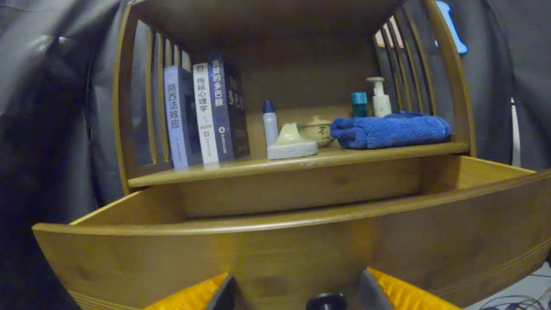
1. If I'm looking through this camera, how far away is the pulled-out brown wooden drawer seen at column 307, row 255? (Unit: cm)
Roughly 12.9 centimetres
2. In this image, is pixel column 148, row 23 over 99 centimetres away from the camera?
No
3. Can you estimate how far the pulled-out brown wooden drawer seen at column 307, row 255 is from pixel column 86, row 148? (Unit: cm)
Roughly 72.5 centimetres
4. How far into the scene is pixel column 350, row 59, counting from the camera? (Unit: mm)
Roughly 637 millimetres
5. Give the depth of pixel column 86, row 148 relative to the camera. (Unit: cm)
Roughly 56.9 centimetres
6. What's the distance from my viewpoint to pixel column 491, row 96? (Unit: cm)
Roughly 65.4 centimetres
